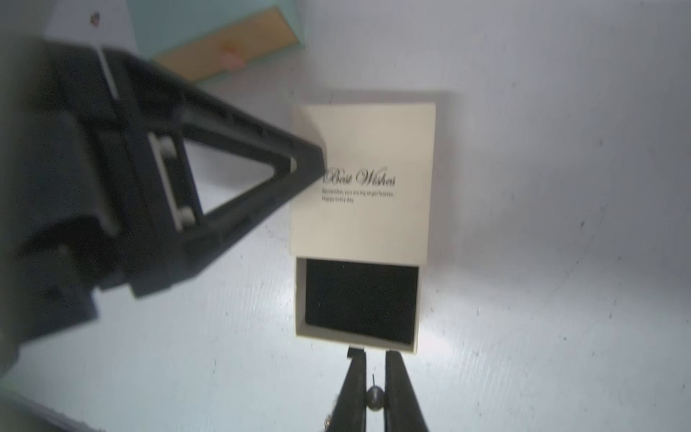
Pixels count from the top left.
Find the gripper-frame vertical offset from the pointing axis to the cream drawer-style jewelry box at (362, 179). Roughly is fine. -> You'd move 5 centimetres up.
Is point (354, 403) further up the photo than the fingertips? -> No.
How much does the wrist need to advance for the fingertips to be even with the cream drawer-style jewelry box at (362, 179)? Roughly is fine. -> Estimated 6 centimetres.
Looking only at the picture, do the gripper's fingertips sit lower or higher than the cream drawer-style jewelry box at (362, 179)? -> In the picture, the gripper's fingertips appear lower than the cream drawer-style jewelry box at (362, 179).
